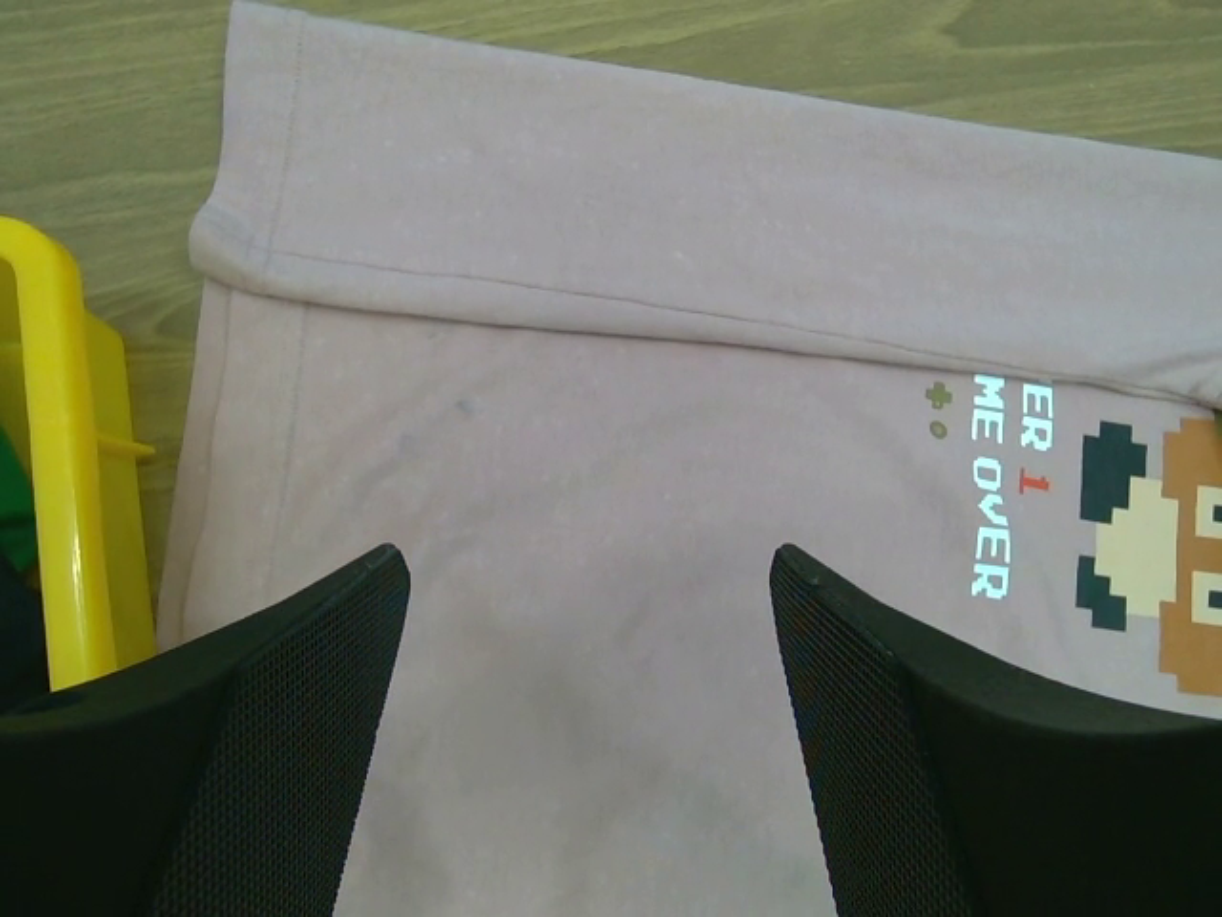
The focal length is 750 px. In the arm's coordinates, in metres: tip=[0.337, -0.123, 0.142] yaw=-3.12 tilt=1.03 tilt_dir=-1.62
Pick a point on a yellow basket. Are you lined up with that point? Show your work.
Yellow basket: pixel (65, 409)
Spot straight below the gripper: (564, 573)
Offset right in the image ≈ -0.138 m
Offset up in the image ≈ 0.043 m
Image right, in the arm's axes = (cos(yaw), sin(yaw)) = (cos(-3.12), sin(-3.12)) = (-1.000, -0.022)
Image up, in the arm's axes = (-sin(yaw), cos(yaw)) = (0.022, -1.000)
Move = offset right × image right + offset up × image up = -0.138 × (-1.000, -0.022) + 0.043 × (0.022, -1.000) = (0.139, -0.040) m
Target = tip + move = (0.337, -0.123) + (0.139, -0.040) = (0.476, -0.163) m
Distance to move = √(0.139² + (-0.040)²) = 0.145 m
Lined up (within 0.02 m)? 0.145 ≥ 0.02, so no
